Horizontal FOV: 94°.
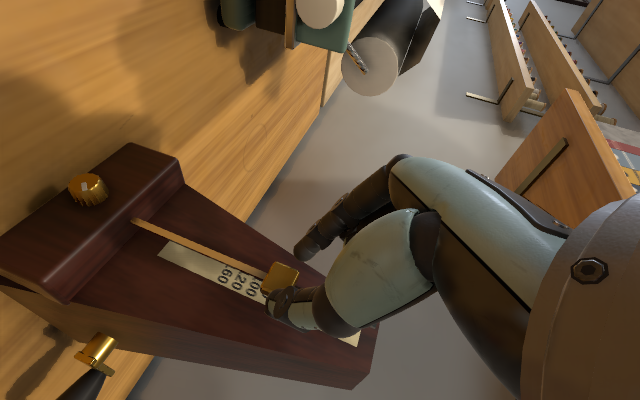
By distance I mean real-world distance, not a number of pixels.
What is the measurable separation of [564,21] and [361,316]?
93.62 inches

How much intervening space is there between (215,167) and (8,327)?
0.205 m

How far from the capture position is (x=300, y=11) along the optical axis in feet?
0.630

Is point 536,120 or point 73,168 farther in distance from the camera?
point 536,120

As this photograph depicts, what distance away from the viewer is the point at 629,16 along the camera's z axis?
114.3 cm

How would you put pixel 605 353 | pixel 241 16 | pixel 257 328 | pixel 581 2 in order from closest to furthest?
pixel 605 353 → pixel 257 328 → pixel 241 16 → pixel 581 2

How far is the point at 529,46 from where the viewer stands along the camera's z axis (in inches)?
49.54

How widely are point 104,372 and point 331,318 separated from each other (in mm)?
178

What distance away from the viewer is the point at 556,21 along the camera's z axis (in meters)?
1.682

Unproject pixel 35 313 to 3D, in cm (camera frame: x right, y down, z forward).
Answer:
(-17.3, 6.9, 18.2)

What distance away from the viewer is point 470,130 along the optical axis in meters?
0.785

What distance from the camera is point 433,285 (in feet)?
0.253

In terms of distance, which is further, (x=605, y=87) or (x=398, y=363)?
(x=605, y=87)

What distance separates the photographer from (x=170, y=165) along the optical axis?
0.644 ft

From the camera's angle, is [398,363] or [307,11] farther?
[398,363]

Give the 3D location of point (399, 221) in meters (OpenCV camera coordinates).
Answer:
(0.021, 0.006, 0.079)

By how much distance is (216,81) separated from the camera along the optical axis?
281 mm

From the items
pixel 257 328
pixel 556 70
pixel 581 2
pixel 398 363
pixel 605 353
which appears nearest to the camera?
pixel 605 353

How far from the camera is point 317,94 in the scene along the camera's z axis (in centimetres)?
65.0

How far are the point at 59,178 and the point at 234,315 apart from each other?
0.413 ft

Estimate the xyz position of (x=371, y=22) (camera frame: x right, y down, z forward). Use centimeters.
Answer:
(4.5, -15.5, 26.0)

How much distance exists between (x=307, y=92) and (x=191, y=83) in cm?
35.3

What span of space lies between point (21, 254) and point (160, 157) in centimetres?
8.6
